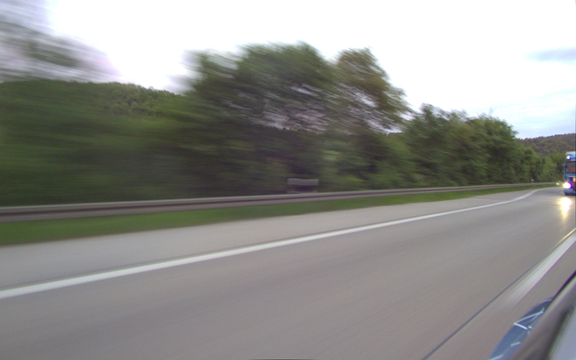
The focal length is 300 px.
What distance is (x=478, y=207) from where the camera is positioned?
1459cm

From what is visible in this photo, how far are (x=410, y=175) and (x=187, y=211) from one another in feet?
70.0

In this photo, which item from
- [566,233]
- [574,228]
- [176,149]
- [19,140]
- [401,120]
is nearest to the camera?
[566,233]

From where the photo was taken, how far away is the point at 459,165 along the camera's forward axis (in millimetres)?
33231

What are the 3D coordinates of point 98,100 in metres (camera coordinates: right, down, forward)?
(-6.96, -2.75, 11.17)

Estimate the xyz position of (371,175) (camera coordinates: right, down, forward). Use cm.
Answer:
(738, -12, 2510)

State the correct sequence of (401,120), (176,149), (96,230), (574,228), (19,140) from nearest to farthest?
(96,230) → (574,228) → (19,140) → (176,149) → (401,120)

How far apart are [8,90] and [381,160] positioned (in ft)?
72.6

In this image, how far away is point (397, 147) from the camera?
2451cm

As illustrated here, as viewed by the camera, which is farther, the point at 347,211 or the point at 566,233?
the point at 347,211

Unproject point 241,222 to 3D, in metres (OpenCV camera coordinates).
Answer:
(-1.34, 1.39, 9.44)

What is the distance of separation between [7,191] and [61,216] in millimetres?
4494

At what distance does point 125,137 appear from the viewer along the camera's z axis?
40.9 feet

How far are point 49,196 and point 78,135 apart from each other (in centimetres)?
244

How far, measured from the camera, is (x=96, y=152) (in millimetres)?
12476

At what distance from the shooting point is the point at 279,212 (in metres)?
11.0

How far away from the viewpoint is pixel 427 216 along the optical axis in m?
11.1

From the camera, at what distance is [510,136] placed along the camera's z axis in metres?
42.6

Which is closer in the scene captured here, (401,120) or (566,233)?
(566,233)

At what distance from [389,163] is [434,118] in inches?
333

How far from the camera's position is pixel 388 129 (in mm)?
28110

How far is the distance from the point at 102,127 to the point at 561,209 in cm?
2028

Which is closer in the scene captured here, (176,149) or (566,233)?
(566,233)
